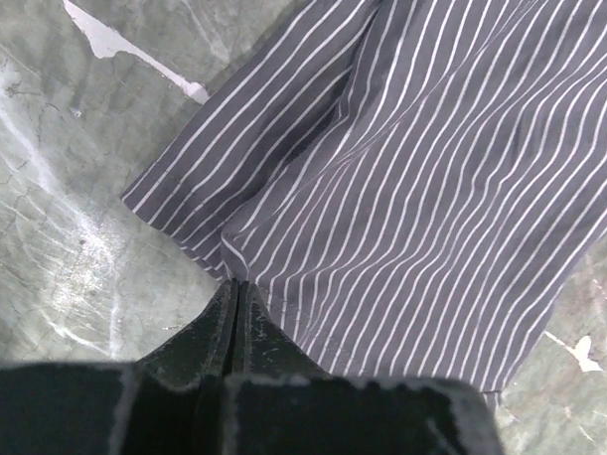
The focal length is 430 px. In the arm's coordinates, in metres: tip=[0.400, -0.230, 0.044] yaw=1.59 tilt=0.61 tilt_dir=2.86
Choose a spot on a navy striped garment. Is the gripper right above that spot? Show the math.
Navy striped garment: at (396, 178)
Spot straight below the gripper: (232, 266)
Offset right in the image ~ 0.067 m
Offset up in the image ~ 0.035 m
Image right, in the arm's axes = (cos(yaw), sin(yaw)) = (cos(1.59), sin(1.59)) = (-0.019, 1.000)
Image up, in the arm's axes = (-sin(yaw), cos(yaw)) = (-1.000, -0.019)
Move = offset right * image right + offset up * image up = 0.067 * (-0.019, 1.000) + 0.035 * (-1.000, -0.019) = (-0.036, 0.066) m
New position = tip + move = (0.400, -0.230) + (-0.036, 0.066) = (0.364, -0.164) m
Distance to move = sqrt((-0.036)**2 + 0.066**2) = 0.075 m
Lined up (within 0.02 m)? 0.075 >= 0.02, so no
